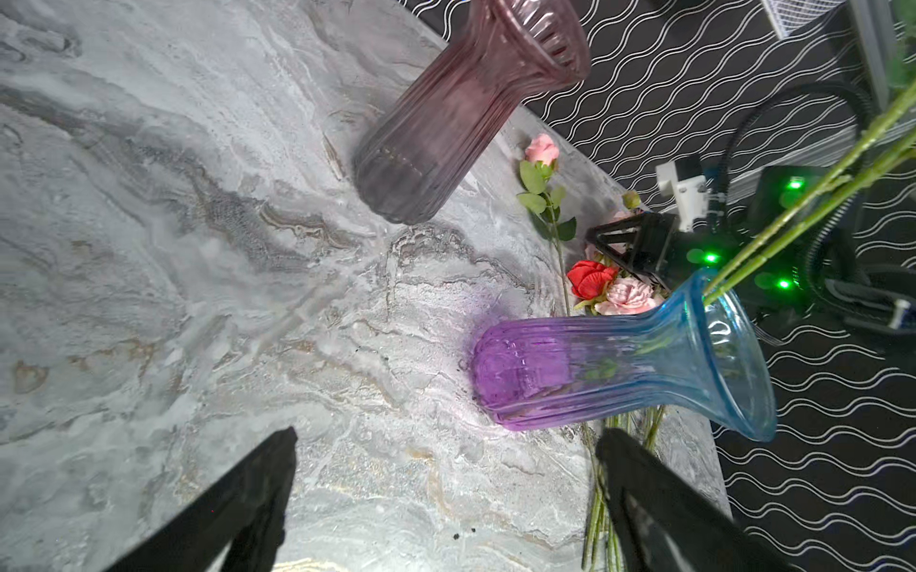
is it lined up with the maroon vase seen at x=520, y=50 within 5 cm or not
no

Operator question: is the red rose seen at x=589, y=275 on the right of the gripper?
yes

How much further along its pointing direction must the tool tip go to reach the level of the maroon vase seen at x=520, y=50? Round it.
Looks like 15 cm.

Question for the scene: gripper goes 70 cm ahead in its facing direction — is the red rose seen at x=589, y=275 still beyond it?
no

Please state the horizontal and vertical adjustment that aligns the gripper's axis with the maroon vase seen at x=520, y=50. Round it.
Shift 4 cm right and 11 cm up.

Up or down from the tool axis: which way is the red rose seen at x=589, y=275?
Go down.

